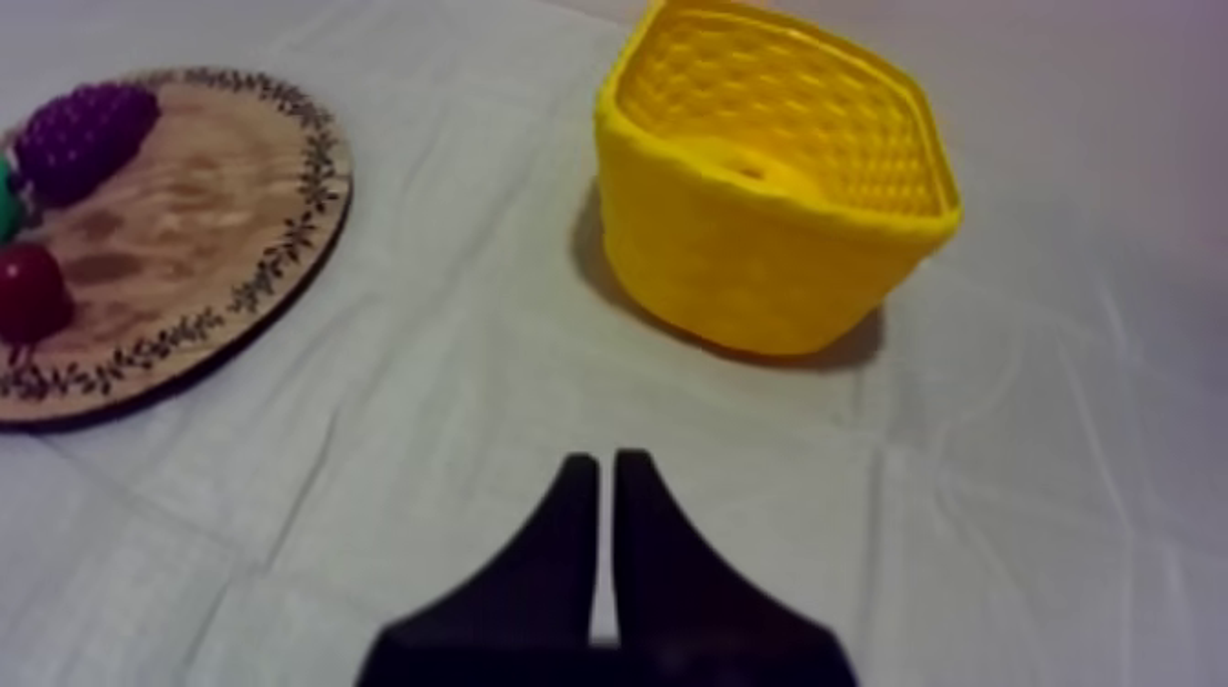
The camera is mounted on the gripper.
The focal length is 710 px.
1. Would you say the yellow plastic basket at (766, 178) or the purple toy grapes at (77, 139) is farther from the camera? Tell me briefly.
The yellow plastic basket is further away.
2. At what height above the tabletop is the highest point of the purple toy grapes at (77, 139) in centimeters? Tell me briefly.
Its top is 4.5cm up.
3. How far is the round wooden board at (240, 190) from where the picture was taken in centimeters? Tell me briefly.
Around 34.9cm.
